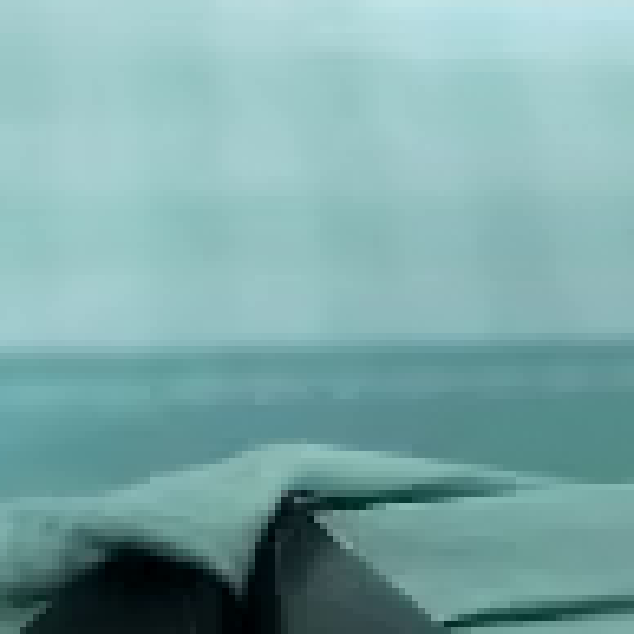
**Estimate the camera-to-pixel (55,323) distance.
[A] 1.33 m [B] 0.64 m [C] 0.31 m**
[B]

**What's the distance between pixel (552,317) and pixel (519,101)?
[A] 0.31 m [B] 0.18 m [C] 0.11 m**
[C]

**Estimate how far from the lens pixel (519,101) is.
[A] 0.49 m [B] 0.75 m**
[B]

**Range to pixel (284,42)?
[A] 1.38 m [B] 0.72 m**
[B]

